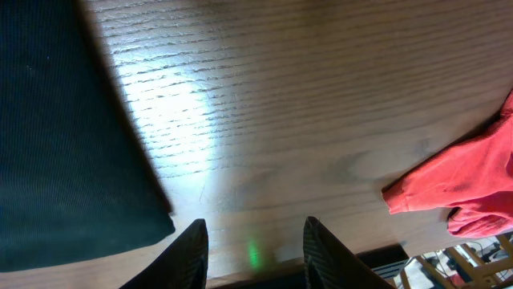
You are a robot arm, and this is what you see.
whats the distance to the dark fabric at (82,208) from the gripper fingers
I need it in m.
=> 0.141
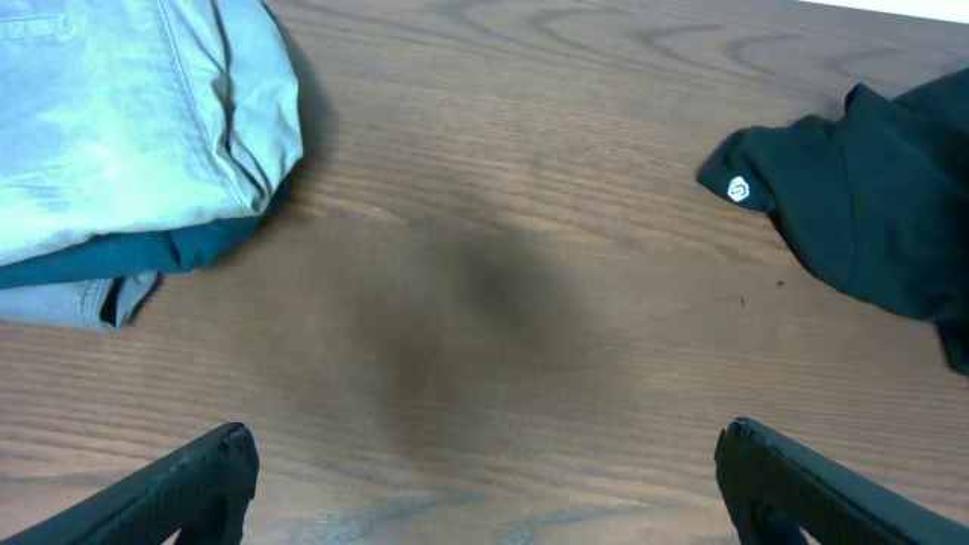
whats the distance to the dark fabric at (856,180) from the gripper fingers
I need it in m.
=> 0.403
